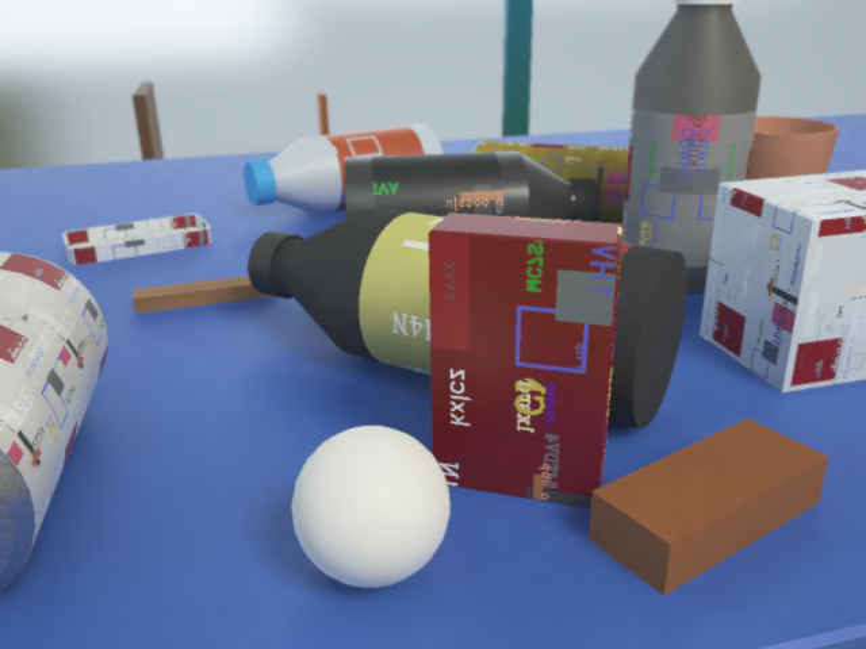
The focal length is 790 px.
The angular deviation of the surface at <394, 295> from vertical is 19°.
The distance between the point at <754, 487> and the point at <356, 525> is 11.6 cm.
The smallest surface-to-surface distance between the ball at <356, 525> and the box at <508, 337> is 2.2 cm.
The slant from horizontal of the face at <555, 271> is 90°.
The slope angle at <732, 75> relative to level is 61°.
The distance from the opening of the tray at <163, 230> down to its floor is 0.9 cm.
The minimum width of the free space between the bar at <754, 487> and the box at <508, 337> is 0.8 cm.
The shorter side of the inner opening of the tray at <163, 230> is 3.9 cm.
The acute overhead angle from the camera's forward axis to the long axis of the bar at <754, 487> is 56°.
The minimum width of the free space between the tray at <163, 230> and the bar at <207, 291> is 8.4 cm.
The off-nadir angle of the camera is 67°.
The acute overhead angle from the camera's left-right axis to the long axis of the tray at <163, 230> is 28°.
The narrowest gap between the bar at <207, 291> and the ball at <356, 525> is 20.4 cm.
